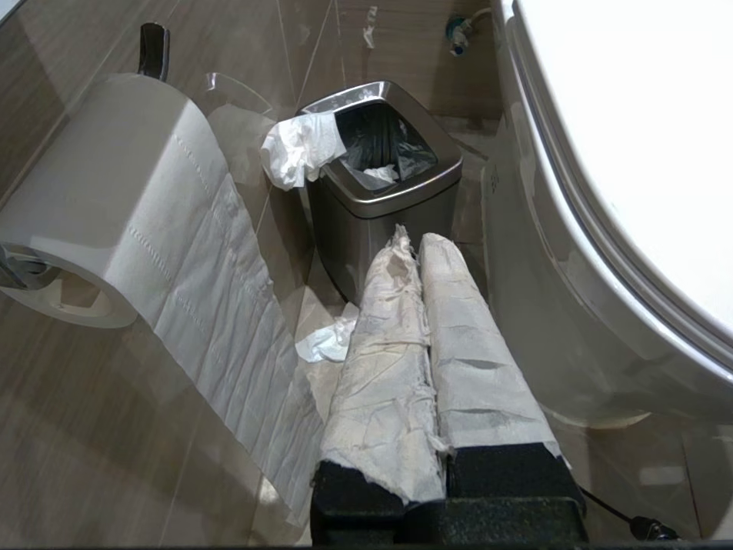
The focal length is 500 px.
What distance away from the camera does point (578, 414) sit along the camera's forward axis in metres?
0.702

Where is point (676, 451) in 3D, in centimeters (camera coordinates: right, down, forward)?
(43.8, 25.0, 69.6)

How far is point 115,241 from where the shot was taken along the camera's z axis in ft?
0.635

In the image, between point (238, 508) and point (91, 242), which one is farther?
point (238, 508)

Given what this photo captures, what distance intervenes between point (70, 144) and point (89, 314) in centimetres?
7.2

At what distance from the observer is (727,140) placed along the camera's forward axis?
43.3 centimetres

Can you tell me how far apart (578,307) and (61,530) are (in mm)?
455

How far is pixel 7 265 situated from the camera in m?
0.167

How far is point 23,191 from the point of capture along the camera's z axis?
0.194 metres

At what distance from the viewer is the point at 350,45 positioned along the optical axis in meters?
1.048

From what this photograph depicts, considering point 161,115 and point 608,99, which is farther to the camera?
point 608,99

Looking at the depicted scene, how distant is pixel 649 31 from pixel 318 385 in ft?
2.117

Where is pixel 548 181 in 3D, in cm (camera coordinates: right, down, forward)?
(17.0, -8.8, 47.0)

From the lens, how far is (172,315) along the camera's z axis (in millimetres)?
234

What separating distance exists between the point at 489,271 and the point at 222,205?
2.096 ft

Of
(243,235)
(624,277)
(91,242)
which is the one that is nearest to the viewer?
(91,242)

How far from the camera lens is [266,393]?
0.385 m
